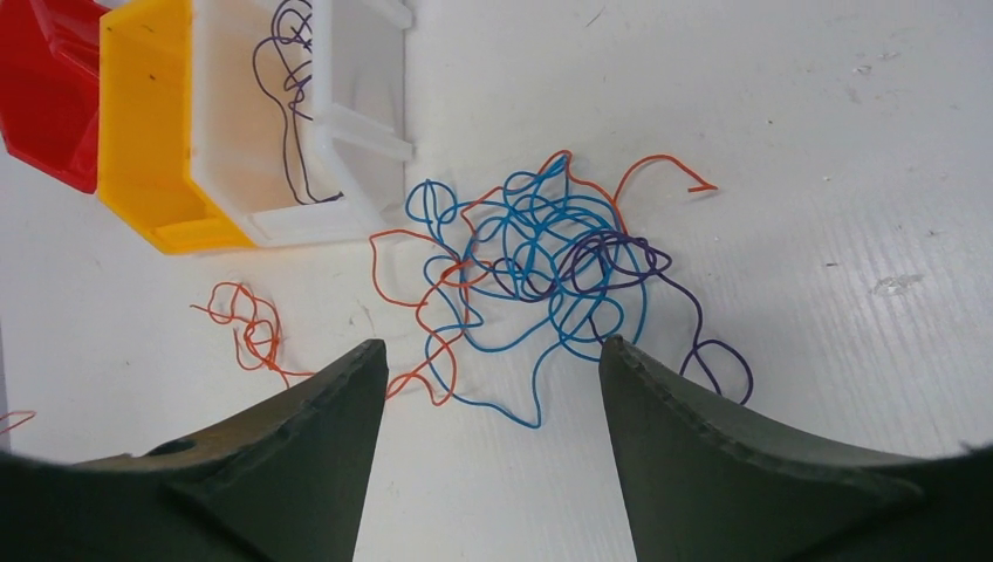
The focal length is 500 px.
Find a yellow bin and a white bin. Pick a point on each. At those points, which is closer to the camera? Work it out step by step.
Yellow bin: pixel (150, 192), depth ~ 40.7 cm
White bin: pixel (356, 151), depth ~ 28.7 cm
Comparison: 28.7 < 40.7
Answer: white bin
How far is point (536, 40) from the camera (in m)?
0.296
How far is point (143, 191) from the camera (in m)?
0.402
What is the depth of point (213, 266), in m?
0.440
